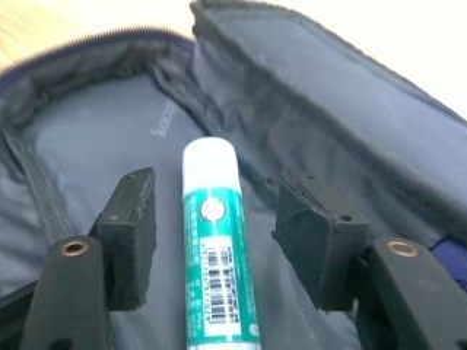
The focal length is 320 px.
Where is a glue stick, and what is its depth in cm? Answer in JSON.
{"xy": [222, 318], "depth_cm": 10.2}
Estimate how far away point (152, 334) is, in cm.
12.0
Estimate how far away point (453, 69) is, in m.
0.214
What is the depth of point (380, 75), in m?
0.187
